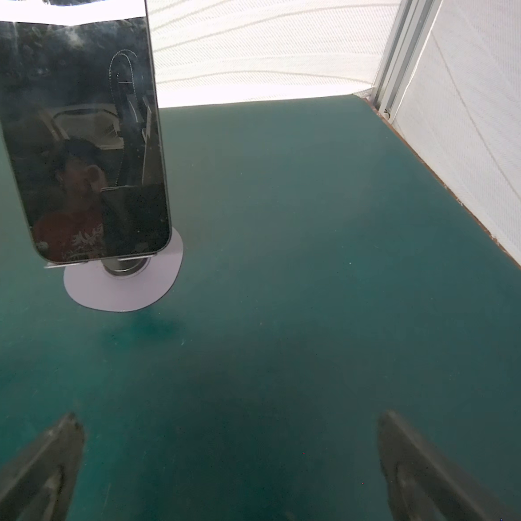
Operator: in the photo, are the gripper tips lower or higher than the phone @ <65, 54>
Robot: In the photo, the gripper tips appear lower than the phone @ <65, 54>.
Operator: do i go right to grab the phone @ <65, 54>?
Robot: No.
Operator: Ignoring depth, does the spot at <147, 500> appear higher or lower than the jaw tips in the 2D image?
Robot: In the 2D image, the spot at <147, 500> appears lower than the jaw tips.
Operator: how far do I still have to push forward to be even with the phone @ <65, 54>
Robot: 9.3 cm.
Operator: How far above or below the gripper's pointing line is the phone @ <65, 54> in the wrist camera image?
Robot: Move 10.3 cm up.
